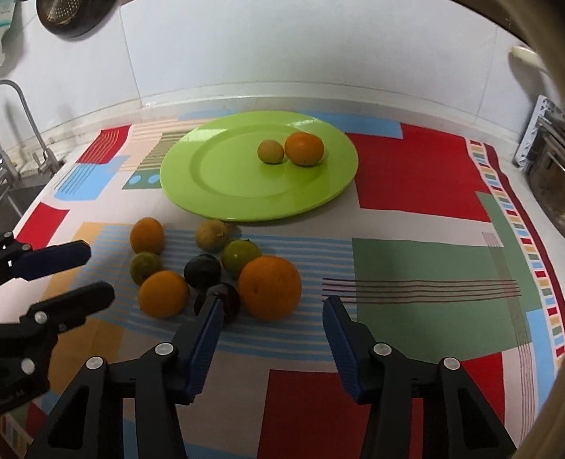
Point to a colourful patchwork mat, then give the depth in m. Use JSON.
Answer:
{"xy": [409, 183], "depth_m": 0.252}

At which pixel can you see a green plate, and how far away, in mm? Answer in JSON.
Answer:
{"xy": [221, 183], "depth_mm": 246}

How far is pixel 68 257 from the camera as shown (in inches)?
4.33

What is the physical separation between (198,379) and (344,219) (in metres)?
0.180

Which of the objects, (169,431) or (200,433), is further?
(200,433)

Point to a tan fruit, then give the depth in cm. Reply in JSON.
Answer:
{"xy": [211, 234], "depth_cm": 18.3}

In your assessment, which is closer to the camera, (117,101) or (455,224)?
(455,224)

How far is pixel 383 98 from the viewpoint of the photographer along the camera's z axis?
1.027 ft

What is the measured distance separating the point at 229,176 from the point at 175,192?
6.1cm

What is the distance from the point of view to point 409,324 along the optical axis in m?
0.151

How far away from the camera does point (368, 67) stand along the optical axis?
11.19 inches

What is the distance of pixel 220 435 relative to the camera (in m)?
0.105

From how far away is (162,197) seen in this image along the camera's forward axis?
24.2 cm

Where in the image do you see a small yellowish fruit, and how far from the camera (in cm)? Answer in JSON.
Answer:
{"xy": [270, 151], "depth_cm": 25.3}

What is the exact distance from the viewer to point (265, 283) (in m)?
0.139

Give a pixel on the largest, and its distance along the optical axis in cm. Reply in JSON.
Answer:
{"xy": [270, 293], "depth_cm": 13.8}

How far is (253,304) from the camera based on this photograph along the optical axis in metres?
0.141

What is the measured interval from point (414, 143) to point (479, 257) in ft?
0.633

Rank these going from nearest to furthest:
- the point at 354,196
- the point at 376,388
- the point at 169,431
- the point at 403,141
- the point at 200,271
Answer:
the point at 169,431 → the point at 376,388 → the point at 200,271 → the point at 354,196 → the point at 403,141

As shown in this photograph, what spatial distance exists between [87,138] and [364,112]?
0.529 meters

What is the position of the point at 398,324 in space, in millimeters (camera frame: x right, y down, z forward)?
(82, 66, 152)

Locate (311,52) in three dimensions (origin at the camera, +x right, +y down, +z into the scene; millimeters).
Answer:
(42, -247, 279)
